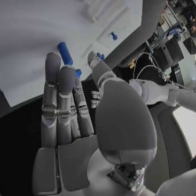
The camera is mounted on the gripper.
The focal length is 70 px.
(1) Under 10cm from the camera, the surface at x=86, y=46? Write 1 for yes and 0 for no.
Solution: 0
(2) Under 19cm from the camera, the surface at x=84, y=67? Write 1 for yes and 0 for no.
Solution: 0
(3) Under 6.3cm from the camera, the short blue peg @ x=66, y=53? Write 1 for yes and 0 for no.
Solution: 0
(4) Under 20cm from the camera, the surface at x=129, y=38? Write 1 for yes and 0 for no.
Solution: 0
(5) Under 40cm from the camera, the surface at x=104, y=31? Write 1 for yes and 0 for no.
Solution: 1
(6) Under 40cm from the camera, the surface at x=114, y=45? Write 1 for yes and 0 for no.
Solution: 1
